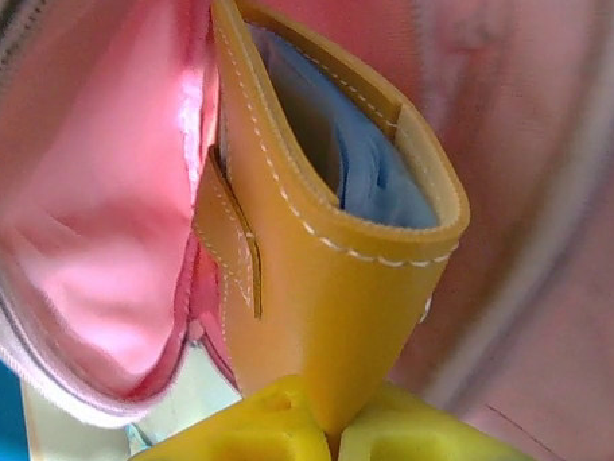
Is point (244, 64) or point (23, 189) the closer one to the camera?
point (244, 64)

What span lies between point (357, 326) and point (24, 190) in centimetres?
9.9

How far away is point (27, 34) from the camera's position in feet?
0.288

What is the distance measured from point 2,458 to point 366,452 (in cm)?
82.1

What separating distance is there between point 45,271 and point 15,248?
0.014m

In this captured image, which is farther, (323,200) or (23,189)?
(23,189)

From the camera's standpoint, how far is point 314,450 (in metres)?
0.068

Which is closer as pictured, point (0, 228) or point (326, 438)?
point (326, 438)

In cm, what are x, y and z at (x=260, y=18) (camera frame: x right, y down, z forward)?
(-0.8, -3.8, 9.3)

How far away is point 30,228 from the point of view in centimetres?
13.5

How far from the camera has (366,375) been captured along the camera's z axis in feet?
0.233

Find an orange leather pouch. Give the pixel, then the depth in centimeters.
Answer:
[317,283], 6.7 centimeters

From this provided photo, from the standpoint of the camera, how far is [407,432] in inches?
2.77

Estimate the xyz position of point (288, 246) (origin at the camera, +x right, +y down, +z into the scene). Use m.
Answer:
(-0.002, 0.002, 0.072)

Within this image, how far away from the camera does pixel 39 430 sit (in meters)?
0.749

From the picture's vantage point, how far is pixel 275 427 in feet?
0.237

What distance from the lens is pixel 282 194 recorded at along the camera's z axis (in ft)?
0.231

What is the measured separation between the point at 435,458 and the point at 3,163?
4.06 inches
